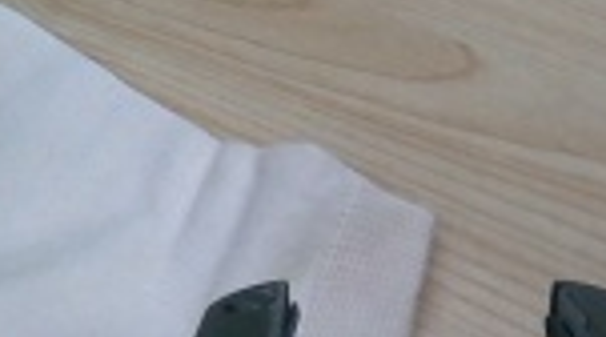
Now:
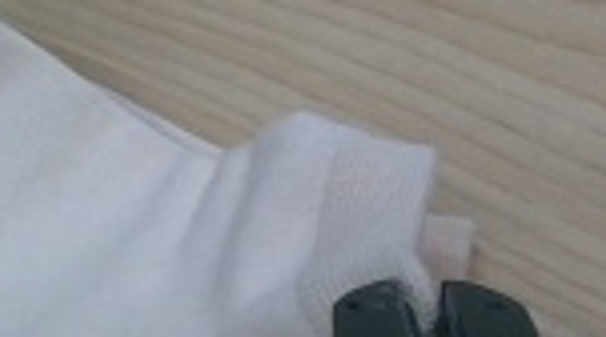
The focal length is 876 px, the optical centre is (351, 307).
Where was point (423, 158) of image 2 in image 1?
moved
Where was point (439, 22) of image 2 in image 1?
out of view
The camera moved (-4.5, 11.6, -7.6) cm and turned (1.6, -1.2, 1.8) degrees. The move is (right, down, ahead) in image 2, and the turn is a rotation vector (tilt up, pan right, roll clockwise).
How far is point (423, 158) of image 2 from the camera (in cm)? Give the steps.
Same point in image 1: it moved, so can't triangulate
Estimated depth ≈ 13.2 cm
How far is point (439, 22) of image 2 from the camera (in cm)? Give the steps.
Same point in image 1: out of view, so can't triangulate
Estimated depth ≈ 20.5 cm
